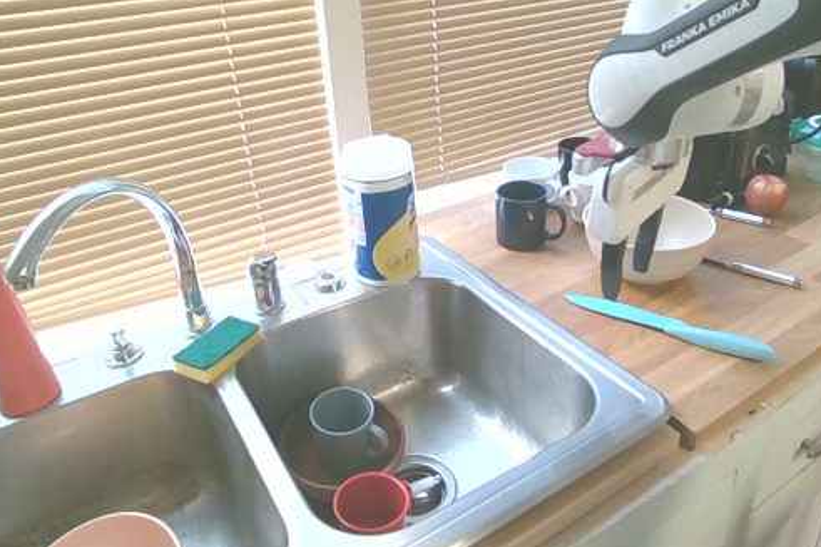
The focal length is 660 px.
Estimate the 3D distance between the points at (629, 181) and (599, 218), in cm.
4.8
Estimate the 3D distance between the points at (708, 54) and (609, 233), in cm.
24.2
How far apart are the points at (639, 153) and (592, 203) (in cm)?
7.4
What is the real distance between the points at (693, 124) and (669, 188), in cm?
22.2
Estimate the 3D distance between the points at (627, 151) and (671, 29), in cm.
19.2
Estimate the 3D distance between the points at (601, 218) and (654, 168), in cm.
8.8
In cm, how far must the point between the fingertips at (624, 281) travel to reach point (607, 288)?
5.1
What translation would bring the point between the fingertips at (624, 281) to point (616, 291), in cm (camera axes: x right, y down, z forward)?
-2.4, 0.5, -4.6
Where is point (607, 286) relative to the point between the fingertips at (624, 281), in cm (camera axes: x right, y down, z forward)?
-3.2, 0.0, -4.1
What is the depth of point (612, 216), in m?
0.677
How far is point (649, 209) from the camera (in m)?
0.748
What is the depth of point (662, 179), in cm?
75.7
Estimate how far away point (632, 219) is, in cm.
71.5
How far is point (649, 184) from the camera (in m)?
0.735
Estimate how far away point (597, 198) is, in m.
0.684
